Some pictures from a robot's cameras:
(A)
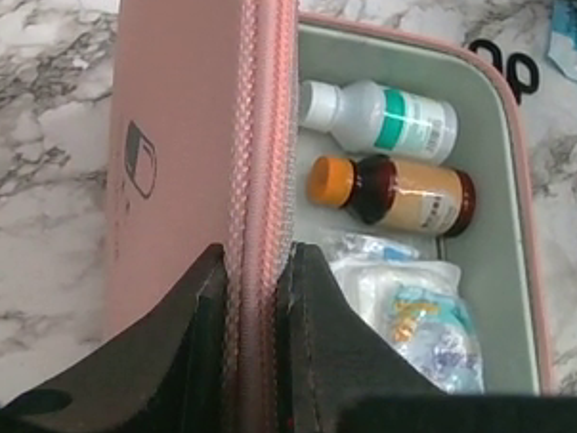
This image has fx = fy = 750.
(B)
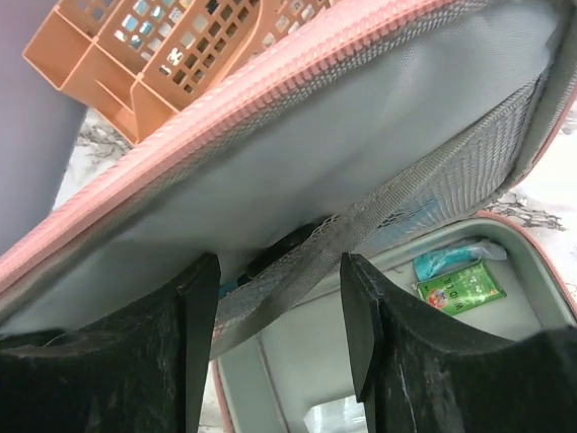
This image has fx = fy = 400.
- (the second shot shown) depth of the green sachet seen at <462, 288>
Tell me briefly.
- 0.314 m or so.
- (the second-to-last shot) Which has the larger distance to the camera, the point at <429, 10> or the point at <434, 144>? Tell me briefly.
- The point at <429, 10>.
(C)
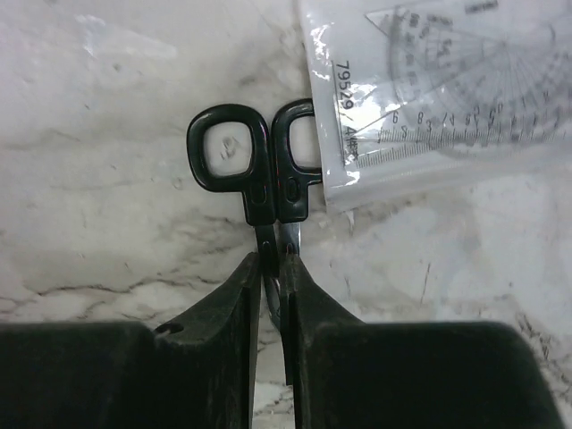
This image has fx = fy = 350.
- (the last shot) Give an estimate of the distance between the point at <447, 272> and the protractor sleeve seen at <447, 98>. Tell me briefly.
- Around 0.080 m.
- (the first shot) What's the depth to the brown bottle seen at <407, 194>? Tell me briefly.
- Its depth is about 0.447 m.
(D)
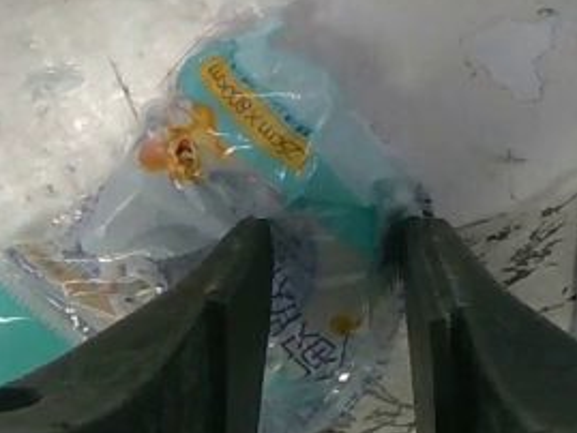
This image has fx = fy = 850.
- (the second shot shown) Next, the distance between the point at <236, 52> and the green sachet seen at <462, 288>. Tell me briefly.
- I'd say 0.335 m.
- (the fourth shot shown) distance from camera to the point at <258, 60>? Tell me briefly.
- The point at <258, 60> sits about 0.137 m away.
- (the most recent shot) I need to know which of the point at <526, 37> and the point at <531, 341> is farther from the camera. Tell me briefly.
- The farther one is the point at <526, 37>.
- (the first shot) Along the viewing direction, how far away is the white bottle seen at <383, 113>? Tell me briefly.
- Maybe 0.451 m.
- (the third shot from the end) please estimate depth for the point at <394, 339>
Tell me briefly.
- It's about 0.077 m away.
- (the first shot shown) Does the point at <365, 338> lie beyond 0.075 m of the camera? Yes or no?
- Yes
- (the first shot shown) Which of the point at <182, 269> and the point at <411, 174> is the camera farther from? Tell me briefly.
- That would be the point at <411, 174>.
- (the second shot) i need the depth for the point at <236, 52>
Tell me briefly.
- 0.442 m from the camera.
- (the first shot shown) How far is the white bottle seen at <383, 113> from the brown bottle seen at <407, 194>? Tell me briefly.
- I get 0.051 m.
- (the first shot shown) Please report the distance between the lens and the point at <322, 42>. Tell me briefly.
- Depth: 0.411 m.
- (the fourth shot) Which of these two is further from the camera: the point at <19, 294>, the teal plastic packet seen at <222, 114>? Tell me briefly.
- I'd go with the point at <19, 294>.
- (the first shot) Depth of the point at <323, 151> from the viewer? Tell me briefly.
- About 0.471 m from the camera.
